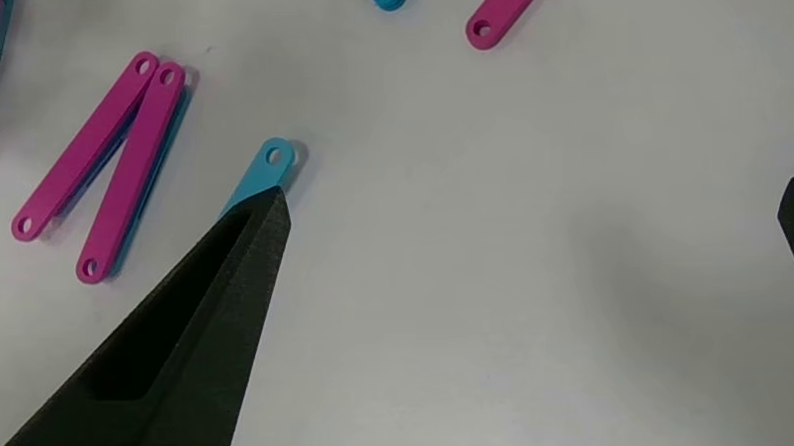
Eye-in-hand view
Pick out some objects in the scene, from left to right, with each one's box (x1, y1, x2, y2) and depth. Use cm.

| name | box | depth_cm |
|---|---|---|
| magenta plastic strip | [11, 51, 160, 241] | 36.1 |
| magenta plastic strip | [76, 62, 186, 284] | 34.5 |
| blue plastic strip | [220, 137, 296, 217] | 33.1 |

